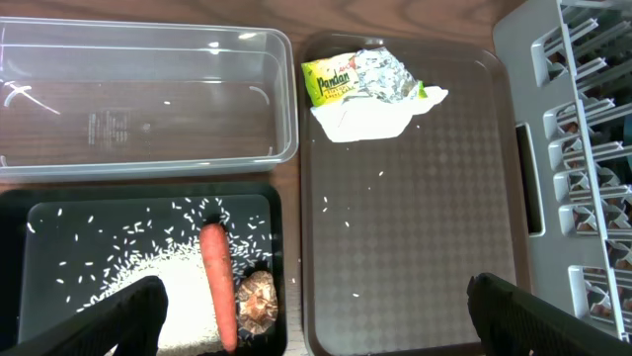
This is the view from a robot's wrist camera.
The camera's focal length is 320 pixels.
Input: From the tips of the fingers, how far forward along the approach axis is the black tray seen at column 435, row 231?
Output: About 26.6 centimeters, forward only.
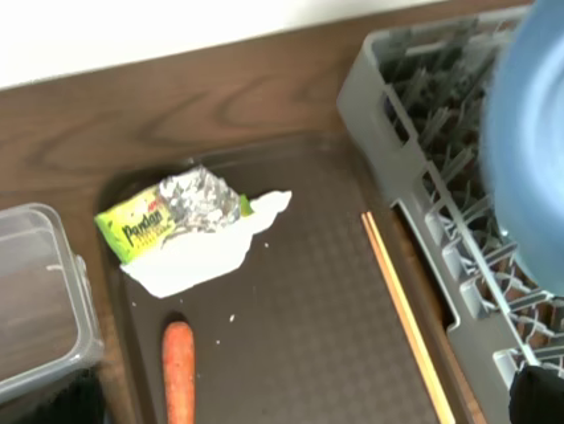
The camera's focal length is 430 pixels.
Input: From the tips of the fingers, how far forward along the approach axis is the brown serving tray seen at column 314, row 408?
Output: About 22.8 centimeters, forward only.
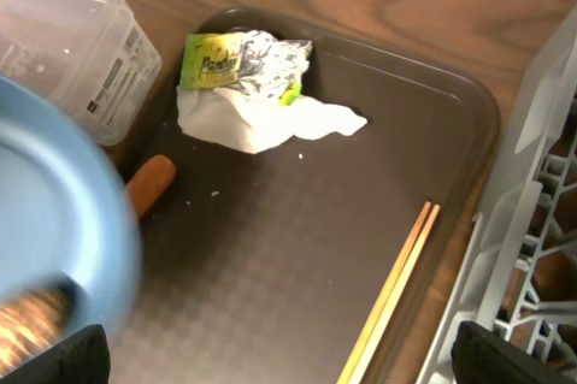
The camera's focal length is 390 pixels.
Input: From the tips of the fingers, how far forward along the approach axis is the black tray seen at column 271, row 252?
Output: About 21.9 centimeters, forward only.
